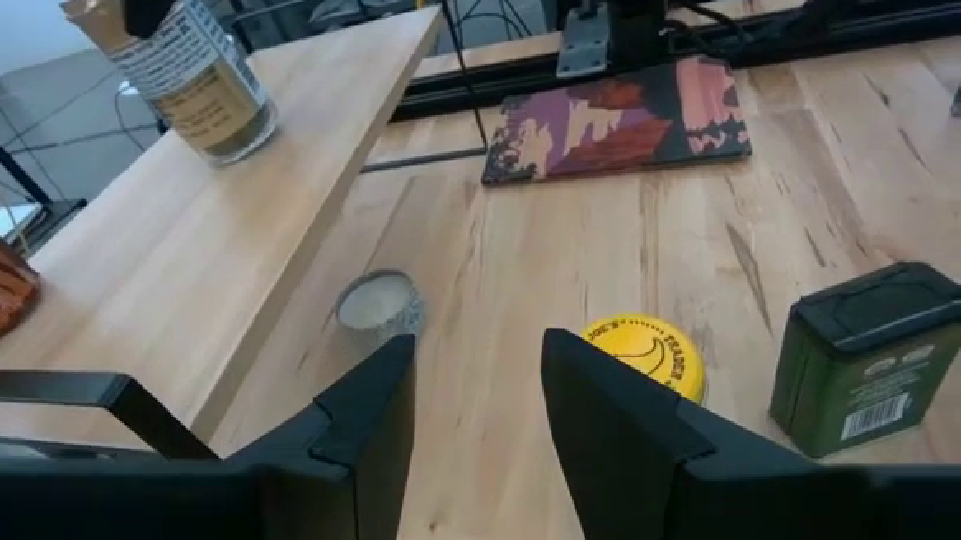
How should I move — left/right, up/down — so the gripper aims at the tan-lidded jar at x=196, y=71, in cm?
Answer: 13.7 left; 5.5 up
How far forward of the tool tip is the tan-lidded jar at x=196, y=71, along the tool axis, in cm? Number only.
Answer: 19.8
